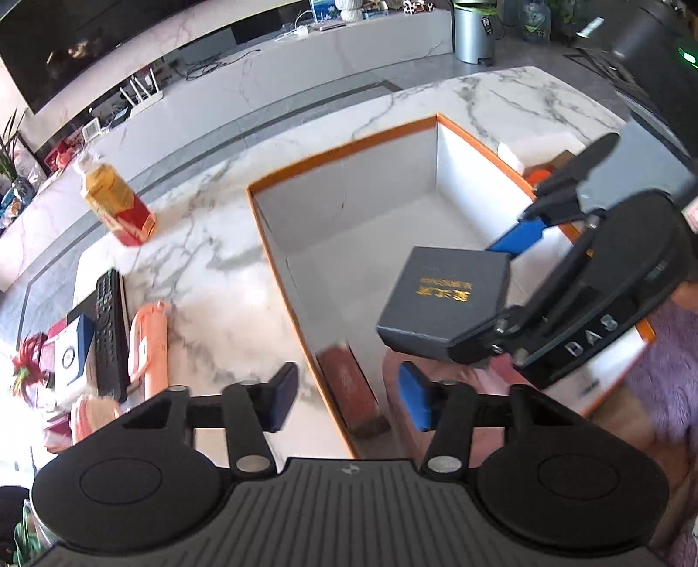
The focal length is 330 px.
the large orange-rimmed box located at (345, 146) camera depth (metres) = 0.295
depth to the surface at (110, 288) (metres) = 0.378
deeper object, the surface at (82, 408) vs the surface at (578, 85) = surface at (578, 85)
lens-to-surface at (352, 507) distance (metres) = 0.049
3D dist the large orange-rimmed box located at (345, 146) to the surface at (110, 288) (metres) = 0.377
